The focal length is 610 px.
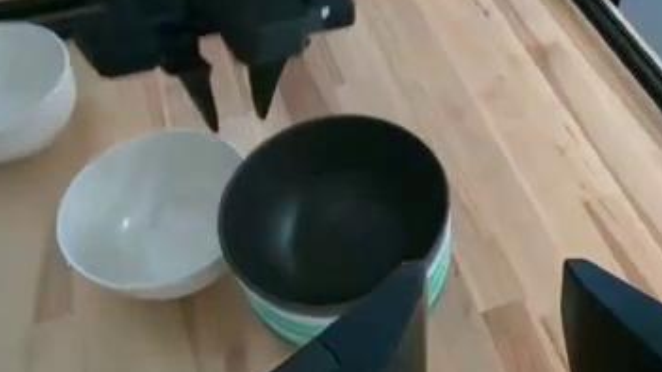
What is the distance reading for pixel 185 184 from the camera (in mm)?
584

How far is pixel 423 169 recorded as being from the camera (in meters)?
0.412

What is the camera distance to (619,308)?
0.255 ft

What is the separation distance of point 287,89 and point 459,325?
32.4cm

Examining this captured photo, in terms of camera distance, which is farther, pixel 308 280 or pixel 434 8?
pixel 434 8

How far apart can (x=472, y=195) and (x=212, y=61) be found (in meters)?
0.338

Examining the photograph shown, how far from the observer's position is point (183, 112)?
681 mm

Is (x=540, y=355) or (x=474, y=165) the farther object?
(x=474, y=165)

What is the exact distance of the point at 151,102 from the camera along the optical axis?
27.37 inches

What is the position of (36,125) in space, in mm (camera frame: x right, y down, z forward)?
(-260, -55, 609)

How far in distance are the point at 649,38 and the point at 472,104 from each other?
159.1cm

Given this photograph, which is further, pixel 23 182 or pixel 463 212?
pixel 23 182

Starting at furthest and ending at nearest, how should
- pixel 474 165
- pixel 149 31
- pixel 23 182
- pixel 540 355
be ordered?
pixel 23 182, pixel 474 165, pixel 540 355, pixel 149 31

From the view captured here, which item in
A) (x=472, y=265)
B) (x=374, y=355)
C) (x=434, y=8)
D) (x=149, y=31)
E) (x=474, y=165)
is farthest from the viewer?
(x=434, y=8)

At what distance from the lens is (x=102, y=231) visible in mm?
545

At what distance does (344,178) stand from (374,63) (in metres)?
0.268

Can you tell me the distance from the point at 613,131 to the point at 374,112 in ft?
0.831

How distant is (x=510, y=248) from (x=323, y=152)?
0.667 feet

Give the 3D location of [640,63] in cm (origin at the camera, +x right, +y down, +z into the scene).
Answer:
(34.6, -13.8, 63.9)

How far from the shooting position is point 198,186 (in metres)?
0.584

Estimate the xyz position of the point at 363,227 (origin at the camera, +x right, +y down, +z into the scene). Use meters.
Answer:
(0.025, 0.031, 0.460)

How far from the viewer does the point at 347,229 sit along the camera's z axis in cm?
46.4

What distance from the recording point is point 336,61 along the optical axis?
0.705m
